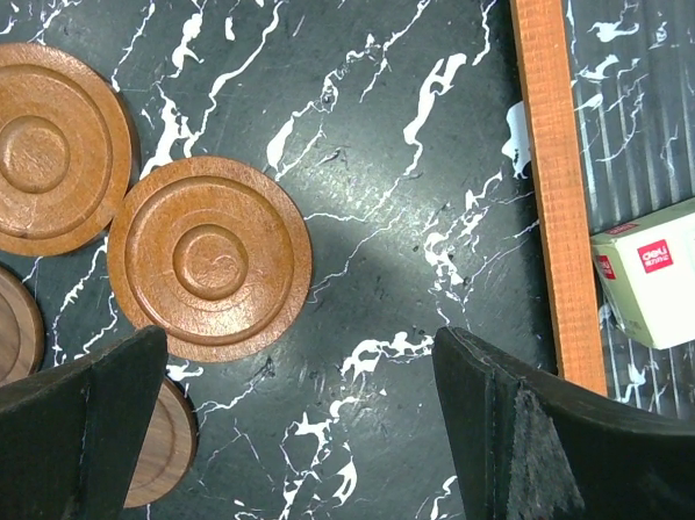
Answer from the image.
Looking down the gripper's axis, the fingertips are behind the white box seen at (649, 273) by 1.9 inches.
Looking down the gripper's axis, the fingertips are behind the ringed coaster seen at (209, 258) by 3.3 inches.
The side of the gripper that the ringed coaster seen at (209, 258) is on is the left.
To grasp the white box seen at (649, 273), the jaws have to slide right.
